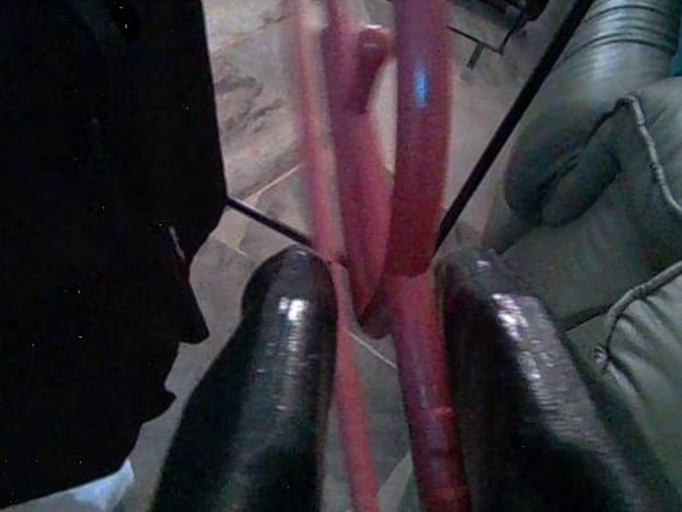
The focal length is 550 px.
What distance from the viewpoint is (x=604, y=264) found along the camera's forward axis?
1.376 ft

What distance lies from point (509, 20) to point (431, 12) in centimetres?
112.2

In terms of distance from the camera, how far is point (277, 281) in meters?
0.081

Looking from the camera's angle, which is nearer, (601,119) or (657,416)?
(657,416)

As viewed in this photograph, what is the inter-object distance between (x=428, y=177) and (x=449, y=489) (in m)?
0.044

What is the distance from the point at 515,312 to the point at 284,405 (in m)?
0.032

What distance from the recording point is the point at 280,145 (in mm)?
935

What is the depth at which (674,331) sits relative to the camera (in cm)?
30.2

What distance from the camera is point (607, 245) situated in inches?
16.74

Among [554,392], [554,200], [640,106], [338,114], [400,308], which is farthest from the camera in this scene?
[554,200]

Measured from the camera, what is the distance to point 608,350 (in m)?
0.318

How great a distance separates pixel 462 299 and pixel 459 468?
24 mm

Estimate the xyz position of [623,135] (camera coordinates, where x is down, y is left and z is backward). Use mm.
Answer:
(-95, -222, -427)

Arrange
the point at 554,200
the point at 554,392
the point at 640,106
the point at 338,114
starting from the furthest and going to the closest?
the point at 554,200 → the point at 640,106 → the point at 338,114 → the point at 554,392

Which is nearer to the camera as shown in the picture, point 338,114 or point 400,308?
point 400,308

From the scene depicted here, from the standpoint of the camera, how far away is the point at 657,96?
1.377 feet

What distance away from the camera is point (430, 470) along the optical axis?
81 millimetres

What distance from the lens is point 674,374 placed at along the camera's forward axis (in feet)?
0.938

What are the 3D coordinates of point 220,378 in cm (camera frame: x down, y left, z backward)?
(1.4, 1.4, -6.6)

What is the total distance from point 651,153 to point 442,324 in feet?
1.229

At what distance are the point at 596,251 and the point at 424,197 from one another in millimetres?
407

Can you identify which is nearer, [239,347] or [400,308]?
[239,347]

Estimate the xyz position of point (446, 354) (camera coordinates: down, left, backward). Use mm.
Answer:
(15, -17, -87)
